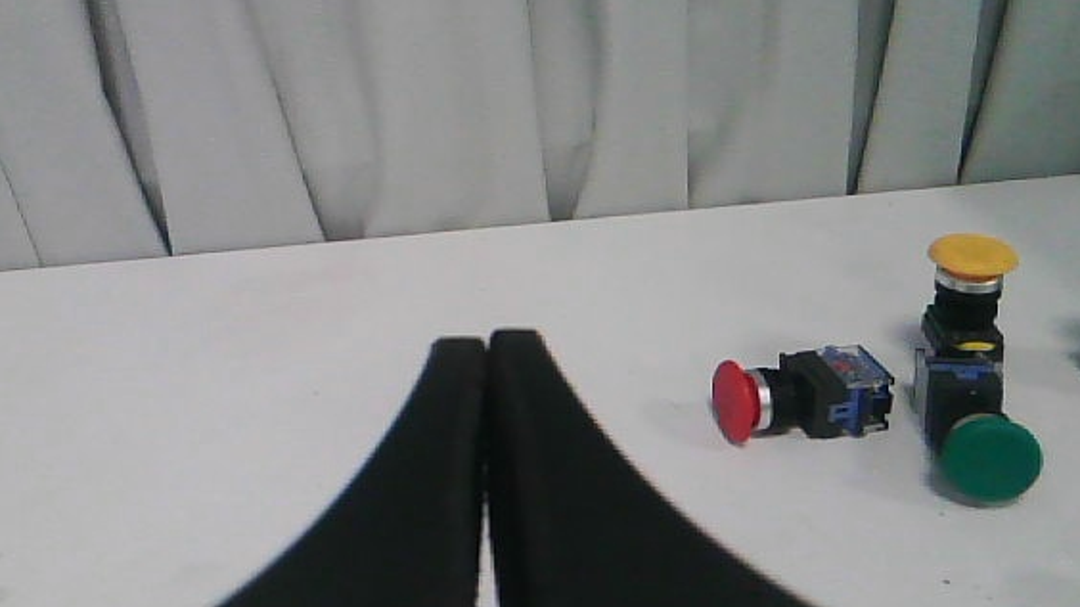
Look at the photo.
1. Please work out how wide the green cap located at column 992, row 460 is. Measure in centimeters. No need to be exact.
Around 4 centimeters
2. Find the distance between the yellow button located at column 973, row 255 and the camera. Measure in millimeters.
Around 440 millimeters
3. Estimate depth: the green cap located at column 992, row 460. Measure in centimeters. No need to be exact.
Around 38 centimeters
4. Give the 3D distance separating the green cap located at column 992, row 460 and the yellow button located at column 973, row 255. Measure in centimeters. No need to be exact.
Around 10 centimeters
